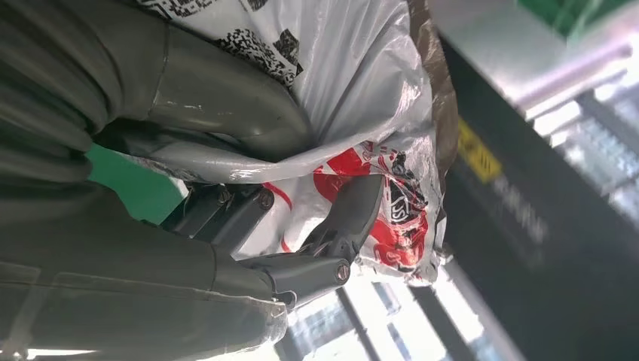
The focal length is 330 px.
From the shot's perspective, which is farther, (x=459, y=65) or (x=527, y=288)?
(x=459, y=65)

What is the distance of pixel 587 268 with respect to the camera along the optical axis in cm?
24.9

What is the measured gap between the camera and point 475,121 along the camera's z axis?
1.030 feet

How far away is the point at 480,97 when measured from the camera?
1.063ft

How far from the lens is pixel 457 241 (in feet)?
0.89

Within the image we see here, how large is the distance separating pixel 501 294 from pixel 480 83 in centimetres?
20.7

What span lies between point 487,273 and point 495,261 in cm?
1.2

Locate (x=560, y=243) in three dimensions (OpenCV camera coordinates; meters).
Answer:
(0.195, 0.047, 0.259)

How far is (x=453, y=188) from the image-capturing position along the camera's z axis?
0.29 metres

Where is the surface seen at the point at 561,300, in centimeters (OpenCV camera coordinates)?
(18.5, 8.8, 24.3)

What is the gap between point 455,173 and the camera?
296 mm

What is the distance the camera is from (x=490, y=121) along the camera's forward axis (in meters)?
0.31

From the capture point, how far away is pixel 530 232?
0.27 metres

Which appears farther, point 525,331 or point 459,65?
point 459,65

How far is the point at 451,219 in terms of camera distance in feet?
0.92

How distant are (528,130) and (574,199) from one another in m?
0.07

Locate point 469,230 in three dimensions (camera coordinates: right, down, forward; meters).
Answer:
(0.128, 0.039, 0.274)

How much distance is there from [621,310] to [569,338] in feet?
0.14

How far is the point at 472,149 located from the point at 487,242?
89 millimetres
